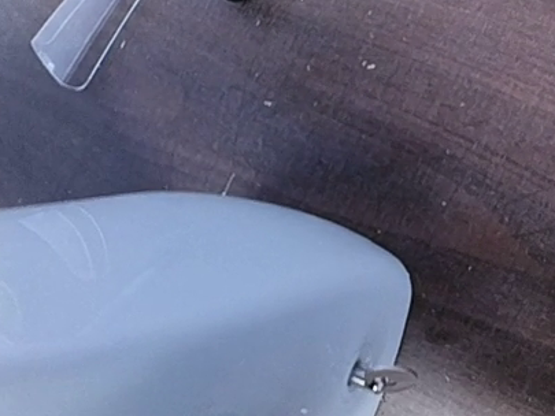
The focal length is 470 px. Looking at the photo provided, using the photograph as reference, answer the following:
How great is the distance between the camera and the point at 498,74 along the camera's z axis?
16.0 cm

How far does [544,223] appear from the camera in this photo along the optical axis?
14.4cm

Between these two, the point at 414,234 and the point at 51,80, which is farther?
the point at 51,80

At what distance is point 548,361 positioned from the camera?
0.443 feet

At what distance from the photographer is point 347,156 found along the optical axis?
0.603 ft

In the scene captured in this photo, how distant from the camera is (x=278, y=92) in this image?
0.204 m

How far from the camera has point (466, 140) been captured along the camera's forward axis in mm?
162

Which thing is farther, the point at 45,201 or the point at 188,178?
the point at 45,201

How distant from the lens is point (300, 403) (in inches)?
4.11

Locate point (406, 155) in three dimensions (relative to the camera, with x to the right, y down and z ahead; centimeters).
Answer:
(4.9, -2.0, 17.2)

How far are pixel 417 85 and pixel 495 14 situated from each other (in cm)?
4.6

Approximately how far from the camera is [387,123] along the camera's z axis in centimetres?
17.8

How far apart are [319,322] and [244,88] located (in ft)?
0.457

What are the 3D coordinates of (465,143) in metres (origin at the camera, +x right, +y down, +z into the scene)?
(0.070, -0.024, 0.162)

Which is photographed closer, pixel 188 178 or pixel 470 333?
pixel 470 333

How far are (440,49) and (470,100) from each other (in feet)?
0.085

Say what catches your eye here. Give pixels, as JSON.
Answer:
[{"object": "winding key", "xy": [380, 378]}]
